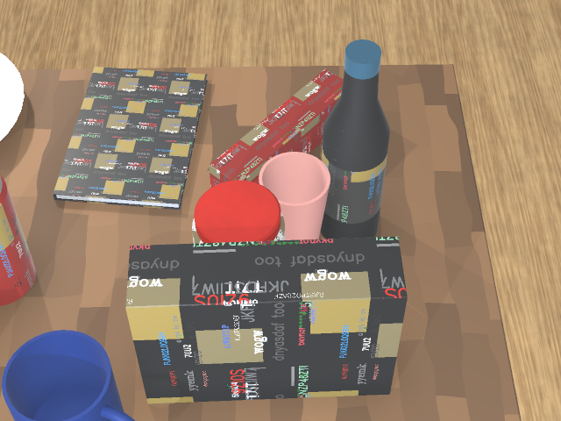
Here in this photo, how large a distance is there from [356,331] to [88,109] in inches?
17.81

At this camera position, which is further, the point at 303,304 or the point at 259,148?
the point at 259,148

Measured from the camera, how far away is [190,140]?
1028mm

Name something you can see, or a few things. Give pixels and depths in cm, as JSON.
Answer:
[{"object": "box", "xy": [281, 132], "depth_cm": 98.1}, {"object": "bottle", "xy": [356, 147], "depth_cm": 83.8}]

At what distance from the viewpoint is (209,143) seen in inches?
40.90

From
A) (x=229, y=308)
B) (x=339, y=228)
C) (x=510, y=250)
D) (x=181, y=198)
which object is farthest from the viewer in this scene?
(x=510, y=250)

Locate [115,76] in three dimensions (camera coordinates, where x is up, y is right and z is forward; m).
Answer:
(0.152, -0.188, 1.090)

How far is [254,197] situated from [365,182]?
4.80 inches

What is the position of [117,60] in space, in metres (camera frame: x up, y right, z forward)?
(0.383, -0.416, 2.449)

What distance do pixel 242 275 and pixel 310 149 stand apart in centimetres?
31.5

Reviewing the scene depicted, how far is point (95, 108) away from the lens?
1059 mm

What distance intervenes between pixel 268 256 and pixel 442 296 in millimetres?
235

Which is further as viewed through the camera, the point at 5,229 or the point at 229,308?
the point at 5,229

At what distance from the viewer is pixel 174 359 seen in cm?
78.4

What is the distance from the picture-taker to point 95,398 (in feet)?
2.761

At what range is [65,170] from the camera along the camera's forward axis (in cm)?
100.1

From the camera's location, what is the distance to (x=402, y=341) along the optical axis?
882 millimetres

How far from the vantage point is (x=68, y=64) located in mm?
2441
